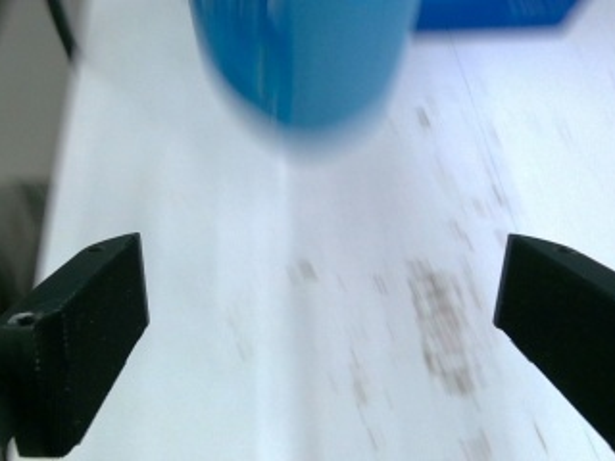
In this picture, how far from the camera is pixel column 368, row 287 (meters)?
Somewhere near 0.255 m.

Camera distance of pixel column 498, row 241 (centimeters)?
I'd say 27.3 cm.

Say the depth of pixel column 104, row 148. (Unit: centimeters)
Looks like 28.6 cm.

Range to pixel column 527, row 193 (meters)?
It's roughly 0.288 m from the lens.

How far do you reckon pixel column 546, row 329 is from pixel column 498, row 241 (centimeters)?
Approximately 20.0 cm.

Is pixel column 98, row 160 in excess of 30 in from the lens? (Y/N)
N

